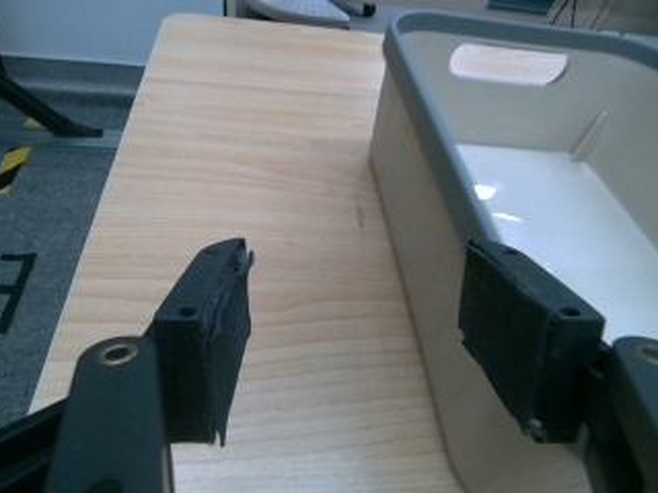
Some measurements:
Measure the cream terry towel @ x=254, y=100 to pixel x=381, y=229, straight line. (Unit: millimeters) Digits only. can't see any cream terry towel
